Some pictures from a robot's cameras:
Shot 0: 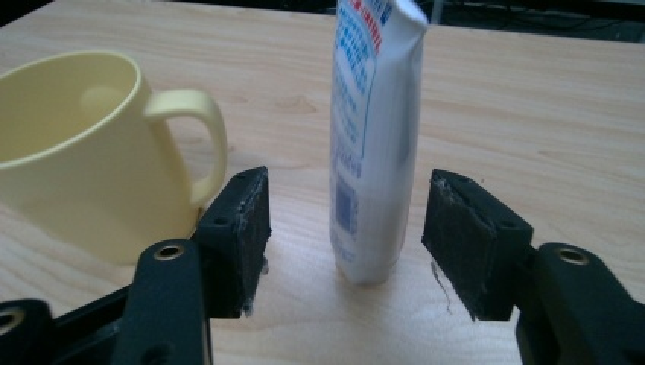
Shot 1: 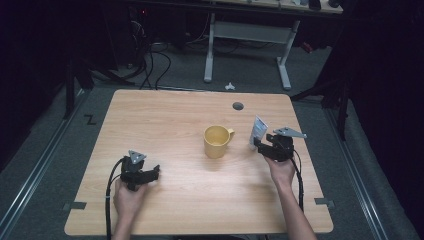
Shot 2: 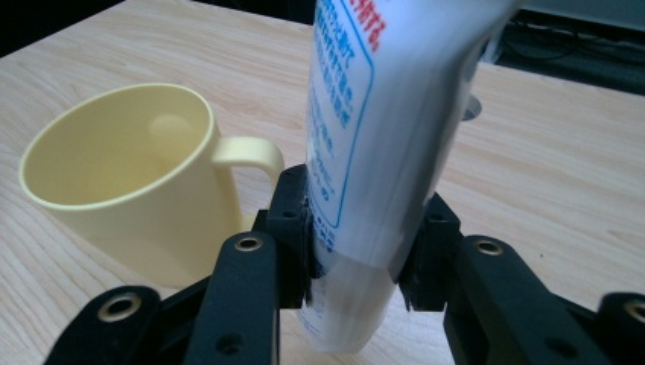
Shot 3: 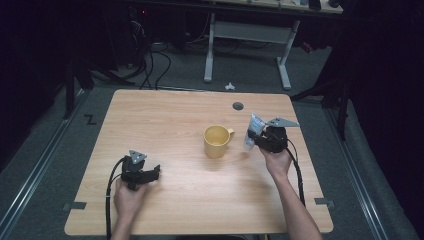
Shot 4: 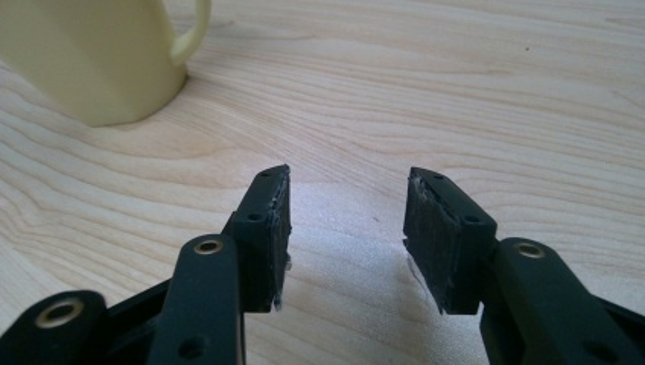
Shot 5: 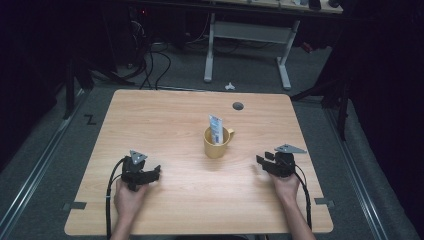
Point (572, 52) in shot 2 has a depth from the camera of 60.0 in.
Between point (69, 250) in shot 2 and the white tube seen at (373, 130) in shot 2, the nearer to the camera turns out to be the white tube seen at (373, 130) in shot 2.
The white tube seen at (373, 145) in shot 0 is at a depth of 4.4 in.
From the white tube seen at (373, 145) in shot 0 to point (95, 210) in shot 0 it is 5.2 in.
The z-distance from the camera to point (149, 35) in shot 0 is 16.0 in.
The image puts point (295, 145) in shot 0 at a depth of 10.2 in.
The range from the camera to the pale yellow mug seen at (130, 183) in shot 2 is 8.1 in.
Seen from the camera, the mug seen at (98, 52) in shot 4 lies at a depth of 5.7 in.
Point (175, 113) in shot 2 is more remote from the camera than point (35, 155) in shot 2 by 1.5 in.
